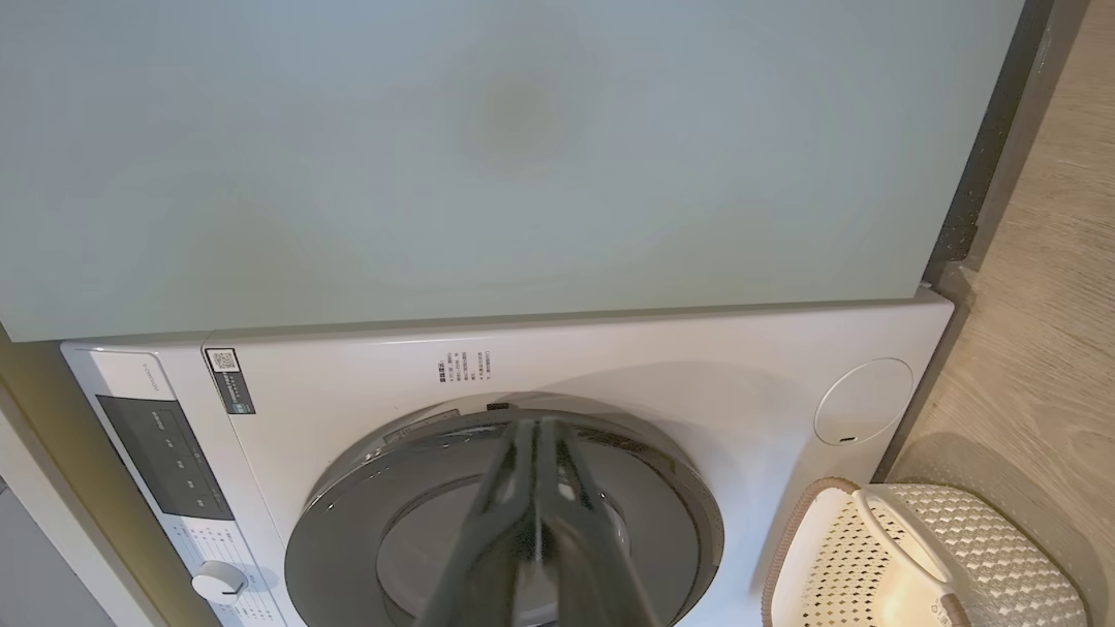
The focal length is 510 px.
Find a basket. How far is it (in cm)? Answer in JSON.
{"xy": [1010, 588], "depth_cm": 38.4}
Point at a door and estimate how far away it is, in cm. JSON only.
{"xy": [669, 527], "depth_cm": 54.5}
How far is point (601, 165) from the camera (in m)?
0.375
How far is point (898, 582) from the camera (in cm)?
59.2
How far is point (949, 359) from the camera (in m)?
0.523
